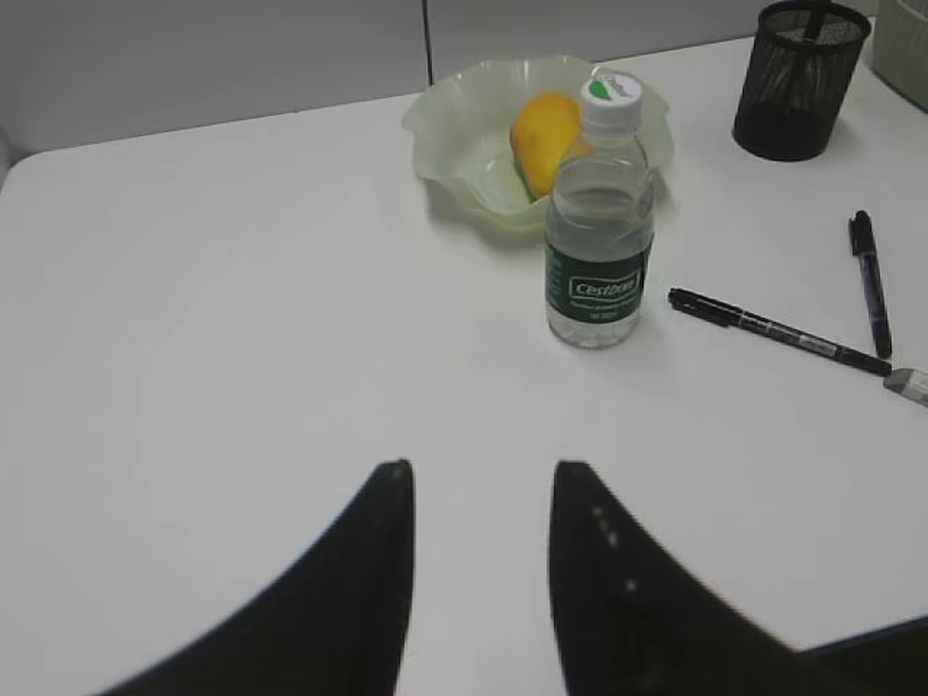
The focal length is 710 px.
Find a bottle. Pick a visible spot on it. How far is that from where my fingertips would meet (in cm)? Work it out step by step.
Where the fingertips would meet: at (478, 509), depth ≈ 12.0 cm
Bottle: at (601, 221), depth ≈ 38.9 cm
Forward = object depth - fingertip depth = 38.9 - 12.0 = 26.9 cm
Right of the fingertips ≈ 7.2 cm
Down from the fingertips ≈ -8.7 cm
Distance = √(forward² + right² + down²) = √(26.9² + 7.2² + (-8.7)²) = 29.2 cm
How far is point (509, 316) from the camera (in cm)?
48.6
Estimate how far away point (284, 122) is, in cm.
67.8
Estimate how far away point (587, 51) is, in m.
0.718
